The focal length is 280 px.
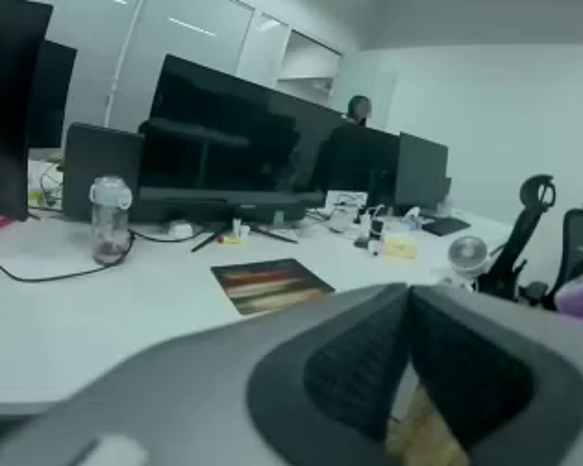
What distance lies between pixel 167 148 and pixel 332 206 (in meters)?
0.956

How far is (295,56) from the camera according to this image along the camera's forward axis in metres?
3.340

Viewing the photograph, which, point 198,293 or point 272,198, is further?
point 272,198

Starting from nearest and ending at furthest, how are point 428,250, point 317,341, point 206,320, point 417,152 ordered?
point 317,341, point 206,320, point 428,250, point 417,152

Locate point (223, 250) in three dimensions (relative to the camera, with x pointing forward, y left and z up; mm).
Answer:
(858, 193, -52)

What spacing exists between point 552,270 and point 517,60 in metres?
2.368

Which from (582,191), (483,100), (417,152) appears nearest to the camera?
(417,152)

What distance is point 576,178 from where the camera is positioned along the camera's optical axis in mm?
1678

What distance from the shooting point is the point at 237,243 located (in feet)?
3.015

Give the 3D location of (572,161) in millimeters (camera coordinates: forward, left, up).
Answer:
(1681, -2585, 512)

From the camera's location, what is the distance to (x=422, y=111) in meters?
2.906

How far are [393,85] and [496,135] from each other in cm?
160.9

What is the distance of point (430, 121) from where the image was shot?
284.5cm

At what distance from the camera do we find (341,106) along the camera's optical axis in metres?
3.707

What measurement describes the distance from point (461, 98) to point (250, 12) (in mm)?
2758

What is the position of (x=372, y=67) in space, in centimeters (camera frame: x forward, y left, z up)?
(332.6, -100.9, 228.7)

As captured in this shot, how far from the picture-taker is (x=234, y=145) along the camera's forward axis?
0.807 meters

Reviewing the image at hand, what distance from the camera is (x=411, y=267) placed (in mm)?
888

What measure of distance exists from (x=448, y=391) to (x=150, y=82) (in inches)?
133.28

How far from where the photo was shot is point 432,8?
2649 mm

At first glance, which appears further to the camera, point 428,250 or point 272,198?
point 428,250

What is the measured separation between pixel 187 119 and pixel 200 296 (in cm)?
42.1

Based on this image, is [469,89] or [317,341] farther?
[469,89]
